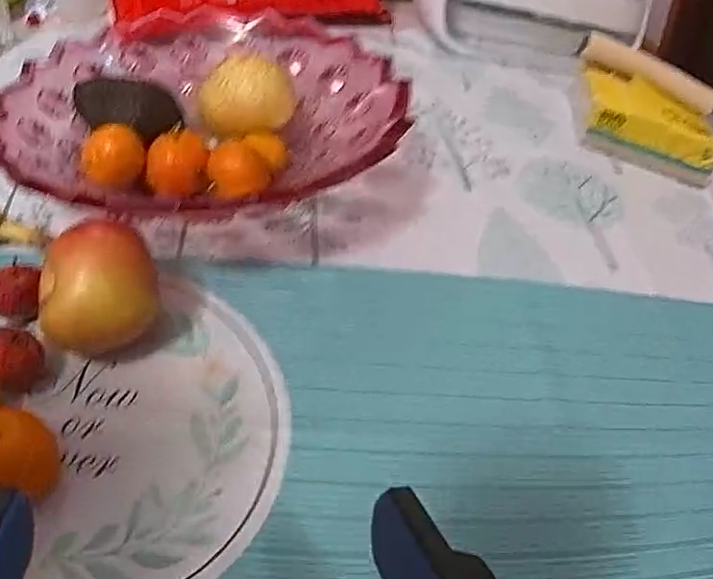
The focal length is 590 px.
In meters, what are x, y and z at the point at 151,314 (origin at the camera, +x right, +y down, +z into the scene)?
(-0.095, 0.011, 0.260)

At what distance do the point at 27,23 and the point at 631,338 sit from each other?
69.9 cm

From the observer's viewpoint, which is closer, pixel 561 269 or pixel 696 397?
pixel 696 397

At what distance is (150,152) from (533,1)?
412 millimetres

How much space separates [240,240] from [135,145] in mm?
88

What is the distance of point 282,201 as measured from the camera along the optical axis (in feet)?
0.89

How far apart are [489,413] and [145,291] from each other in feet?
0.59

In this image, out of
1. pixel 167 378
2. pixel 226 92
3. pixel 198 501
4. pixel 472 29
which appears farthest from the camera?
pixel 472 29

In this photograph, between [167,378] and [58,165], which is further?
[58,165]

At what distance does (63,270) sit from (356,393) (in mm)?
152

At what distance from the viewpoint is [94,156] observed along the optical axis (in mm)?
327

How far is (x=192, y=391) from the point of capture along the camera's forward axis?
0.888 ft

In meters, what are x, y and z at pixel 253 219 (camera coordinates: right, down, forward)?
(-0.064, -0.044, 0.363)

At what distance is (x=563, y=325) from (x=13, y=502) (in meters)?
0.31

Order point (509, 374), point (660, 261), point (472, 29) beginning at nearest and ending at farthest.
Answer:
point (509, 374) < point (660, 261) < point (472, 29)

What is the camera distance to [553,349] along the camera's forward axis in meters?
0.33

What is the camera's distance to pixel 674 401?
1.025 ft

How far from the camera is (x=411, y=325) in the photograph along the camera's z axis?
1.051 ft

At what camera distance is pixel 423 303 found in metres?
0.33

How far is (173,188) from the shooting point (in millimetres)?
345

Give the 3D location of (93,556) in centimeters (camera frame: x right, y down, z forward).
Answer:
(-10.5, 11.1, 20.7)

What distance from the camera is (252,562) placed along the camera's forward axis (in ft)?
0.72

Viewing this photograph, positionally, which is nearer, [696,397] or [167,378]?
[167,378]
